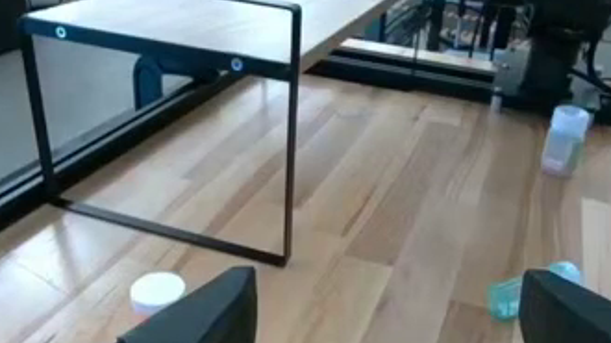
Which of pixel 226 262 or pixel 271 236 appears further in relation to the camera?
pixel 271 236

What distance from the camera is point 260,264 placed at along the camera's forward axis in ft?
1.371

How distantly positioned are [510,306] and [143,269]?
0.243m

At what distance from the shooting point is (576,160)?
22.09 inches

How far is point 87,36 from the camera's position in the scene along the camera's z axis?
0.397 metres

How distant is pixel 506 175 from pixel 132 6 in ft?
1.158

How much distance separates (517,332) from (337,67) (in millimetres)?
485

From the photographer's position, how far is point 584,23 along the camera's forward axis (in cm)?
64.6

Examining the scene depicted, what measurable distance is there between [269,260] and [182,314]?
0.340m

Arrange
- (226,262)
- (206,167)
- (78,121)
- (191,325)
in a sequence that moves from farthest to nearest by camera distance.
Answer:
(78,121)
(206,167)
(226,262)
(191,325)

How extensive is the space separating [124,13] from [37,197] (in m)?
0.158

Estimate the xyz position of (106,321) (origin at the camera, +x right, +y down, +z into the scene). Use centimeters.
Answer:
(-11.8, 9.0, 36.2)

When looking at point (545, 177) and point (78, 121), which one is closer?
point (545, 177)

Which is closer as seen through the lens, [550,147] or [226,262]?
[226,262]

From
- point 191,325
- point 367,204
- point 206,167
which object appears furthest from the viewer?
point 206,167

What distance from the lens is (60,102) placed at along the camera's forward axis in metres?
2.679

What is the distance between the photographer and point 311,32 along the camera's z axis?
1.368ft

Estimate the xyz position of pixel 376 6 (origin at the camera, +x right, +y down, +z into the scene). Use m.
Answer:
(0.061, -0.140, 0.511)

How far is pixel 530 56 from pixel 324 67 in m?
0.256

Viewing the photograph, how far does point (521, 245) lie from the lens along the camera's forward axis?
0.451 metres

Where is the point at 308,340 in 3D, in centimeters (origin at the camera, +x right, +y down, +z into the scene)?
(0.2, 10.0, 35.4)

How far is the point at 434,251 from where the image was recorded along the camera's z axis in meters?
0.439

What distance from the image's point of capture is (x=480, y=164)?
0.571 metres
